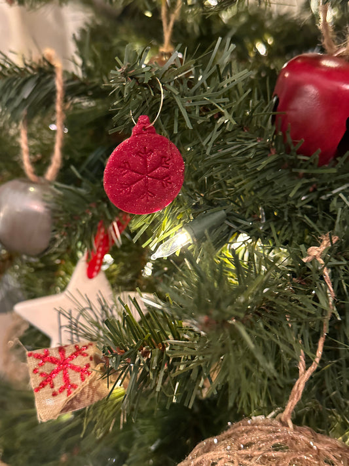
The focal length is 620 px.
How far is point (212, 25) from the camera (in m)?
0.371
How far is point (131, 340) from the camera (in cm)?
25.9
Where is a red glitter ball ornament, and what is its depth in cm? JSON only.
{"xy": [143, 171], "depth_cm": 25.4}
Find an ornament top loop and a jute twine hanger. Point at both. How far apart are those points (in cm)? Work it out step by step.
Ornament top loop: at (159, 109), depth ≈ 24.3 cm
Jute twine hanger: at (323, 337), depth ≈ 23.8 cm
Gap in the image plane ≈ 10.8 cm
Depth gap = 24.3 - 23.8 = 0.5 cm
Distance = √(gap in the image plane² + depth gap²) = √(10.8² + 0.5²) = 10.8 cm
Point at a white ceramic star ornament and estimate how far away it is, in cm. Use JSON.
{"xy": [74, 305], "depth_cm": 36.5}
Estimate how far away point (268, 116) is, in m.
0.281
